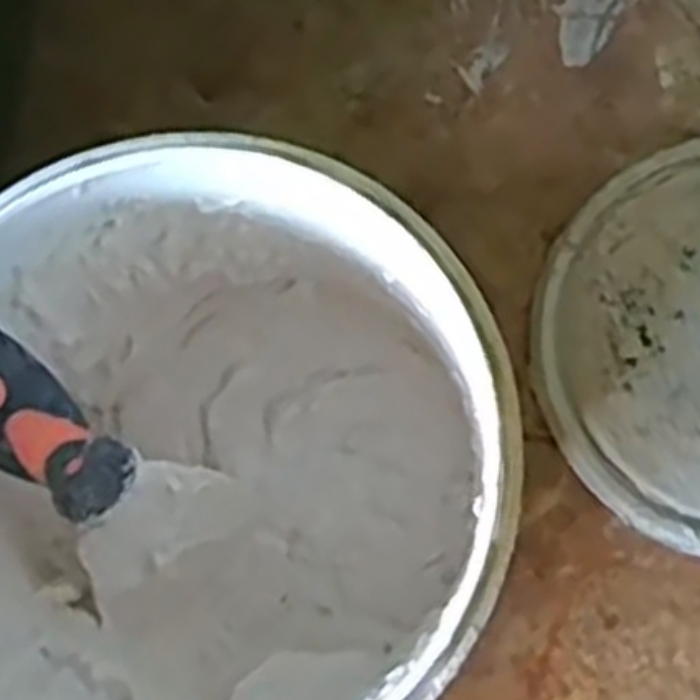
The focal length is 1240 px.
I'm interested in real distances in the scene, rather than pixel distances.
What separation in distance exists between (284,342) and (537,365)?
0.108m

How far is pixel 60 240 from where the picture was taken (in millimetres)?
400

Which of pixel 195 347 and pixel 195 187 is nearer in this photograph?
pixel 195 187

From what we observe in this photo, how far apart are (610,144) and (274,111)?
0.499 ft

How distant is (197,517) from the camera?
483mm

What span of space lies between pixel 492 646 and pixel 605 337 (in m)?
0.135

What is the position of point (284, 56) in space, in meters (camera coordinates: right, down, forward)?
(-0.030, -0.134, 0.561)

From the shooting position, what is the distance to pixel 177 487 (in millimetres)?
465

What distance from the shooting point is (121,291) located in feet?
1.546

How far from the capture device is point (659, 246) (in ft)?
1.714

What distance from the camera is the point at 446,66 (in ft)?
1.812

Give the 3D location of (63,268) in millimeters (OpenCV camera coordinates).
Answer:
(-95, -28, 420)

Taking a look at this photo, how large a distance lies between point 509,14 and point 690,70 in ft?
0.285

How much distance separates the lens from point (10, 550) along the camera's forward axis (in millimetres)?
459

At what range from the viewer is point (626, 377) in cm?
51.6

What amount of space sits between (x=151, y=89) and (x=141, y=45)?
0.87 inches

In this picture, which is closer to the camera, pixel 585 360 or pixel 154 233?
pixel 154 233

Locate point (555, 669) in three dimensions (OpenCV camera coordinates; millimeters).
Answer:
(84, 130, 513)

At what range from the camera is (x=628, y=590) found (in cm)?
51.5

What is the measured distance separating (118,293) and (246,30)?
0.526 ft
